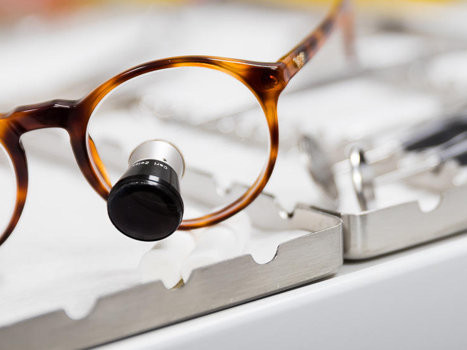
Between the tortoiseshell eyeglass frame at x=75, y=123 and the eyeglasses at x=93, y=133, the distance is 4.0cm.
The round eyeglass lens at x=187, y=127 is approximately 5.5cm in width.
The scene depth at the round eyeglass lens at x=187, y=127 is 43.4cm.
